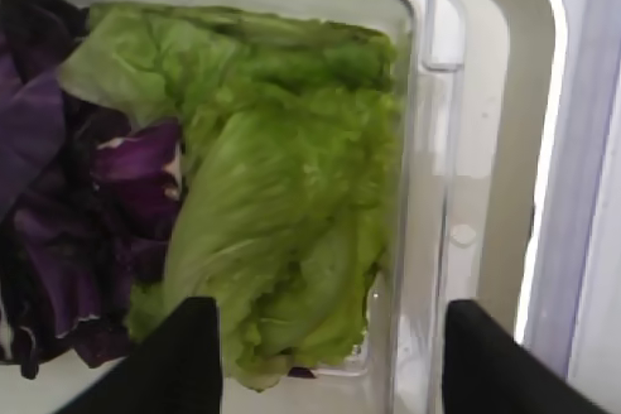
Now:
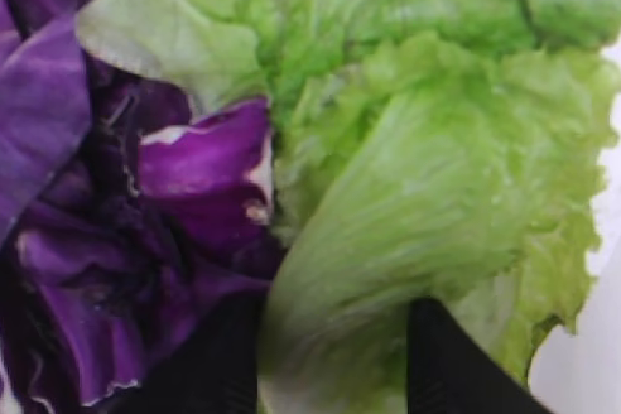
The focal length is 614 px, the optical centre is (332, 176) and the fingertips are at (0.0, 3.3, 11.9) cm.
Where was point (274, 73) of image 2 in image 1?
[179, 102]
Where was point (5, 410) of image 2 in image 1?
[1, 332]
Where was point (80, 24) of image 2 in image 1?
[59, 73]
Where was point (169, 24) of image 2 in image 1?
[113, 72]
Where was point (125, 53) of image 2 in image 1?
[88, 91]
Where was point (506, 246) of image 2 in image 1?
[323, 214]
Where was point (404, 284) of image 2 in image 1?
[254, 237]
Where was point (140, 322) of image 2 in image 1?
[98, 276]
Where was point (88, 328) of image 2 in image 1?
[60, 277]
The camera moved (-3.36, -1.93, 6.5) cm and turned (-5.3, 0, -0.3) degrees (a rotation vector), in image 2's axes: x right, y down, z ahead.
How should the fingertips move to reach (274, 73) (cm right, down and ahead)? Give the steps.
In image 1: (179, 102)
Lens distortion: small
With the camera's turn undone = (179, 102) rotated by (5.3, 0, 0.3) degrees = (177, 43)
Parallax in x = 177 - 274 = -97 px
Pixels from centre = 177 - 332 = -155 px
Depth = (focal length * move right - pixels from centre * move ahead) / parallax = (614 * (-3.36) - (-155) * 6.5) / (-97) = (-2063.04 - (-1007.5)) / (-97) = -1055.54 / (-97) = 10.9 cm
Right of the camera = (x - centre x) * depth / focal length = (274 - 332) * 10.9 / 614 = -1.0 cm
Down from the camera = (y - centre y) * depth / focal length = (73 - 176) * 10.9 / 614 = -1.8 cm
Offset = (right, down, depth) - fingertips = (-1.0, -1.8, 10.9) - (0.0, 3.3, 11.9) = (-1.0, -5.1, -1.0) cm
Would the fingertips close on that exact spot? no
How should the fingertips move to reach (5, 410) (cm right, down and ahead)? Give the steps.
In image 1: (1, 332)
Lens distortion: small
With the camera's turn undone = (1, 332) rotated by (5.3, 0, 0.3) degrees = (7, 271)
Parallax in y = 271 - 410 = -139 px
Pixels from centre = 271 - 176 = 95 px
Depth = (focal length * move down - pixels from centre * move ahead) / parallax = (614 * (-1.93) - 95 * 6.5) / (-139) = (-1185.02 - 617.5) / (-139) = -1802.52 / (-139) = 13.0 cm
Right of the camera = (x - centre x) * depth / focal length = (5 - 332) * 13.0 / 614 = -6.9 cm
Down from the camera = (y - centre y) * depth / focal length = (410 - 176) * 13.0 / 614 = 5.0 cm
Offset = (right, down, depth) - fingertips = (-6.9, 5.0, 13.0) - (0.0, 3.3, 11.9) = (-6.9, 1.7, 1.1) cm
Would the fingertips close on that exact spot? no
